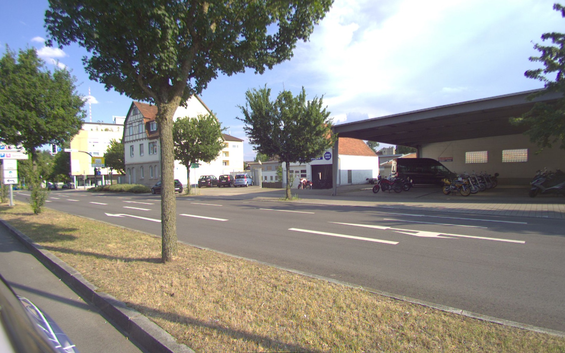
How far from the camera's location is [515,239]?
655 centimetres

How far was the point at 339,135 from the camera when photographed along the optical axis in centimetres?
2126

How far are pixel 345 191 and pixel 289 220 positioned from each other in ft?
51.8

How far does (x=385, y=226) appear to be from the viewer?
873cm

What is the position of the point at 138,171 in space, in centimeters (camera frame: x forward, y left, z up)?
(4019, 1912, 49)

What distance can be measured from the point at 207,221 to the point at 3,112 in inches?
299

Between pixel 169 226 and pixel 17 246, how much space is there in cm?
365

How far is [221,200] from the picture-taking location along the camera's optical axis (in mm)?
22046

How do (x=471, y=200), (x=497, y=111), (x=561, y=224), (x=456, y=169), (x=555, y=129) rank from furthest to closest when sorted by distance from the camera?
(x=456, y=169)
(x=497, y=111)
(x=471, y=200)
(x=555, y=129)
(x=561, y=224)

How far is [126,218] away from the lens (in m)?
11.6

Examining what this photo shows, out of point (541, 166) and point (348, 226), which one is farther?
point (541, 166)

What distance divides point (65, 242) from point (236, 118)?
14.1 m

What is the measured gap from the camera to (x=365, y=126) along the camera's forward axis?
19.2 m

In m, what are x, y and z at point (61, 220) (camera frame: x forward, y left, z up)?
(10.56, 7.77, -1.56)

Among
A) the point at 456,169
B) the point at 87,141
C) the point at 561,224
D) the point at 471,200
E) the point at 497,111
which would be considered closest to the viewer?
the point at 561,224

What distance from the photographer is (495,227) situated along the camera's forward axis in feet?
26.7

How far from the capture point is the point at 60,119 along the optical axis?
1211 cm

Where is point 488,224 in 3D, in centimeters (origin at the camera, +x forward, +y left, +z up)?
(875, -628, -142)

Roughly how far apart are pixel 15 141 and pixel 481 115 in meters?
24.1

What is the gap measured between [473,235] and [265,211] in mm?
8239

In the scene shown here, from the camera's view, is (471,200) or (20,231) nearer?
(20,231)

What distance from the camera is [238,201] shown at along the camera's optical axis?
20.4 meters

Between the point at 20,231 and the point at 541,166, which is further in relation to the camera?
the point at 541,166
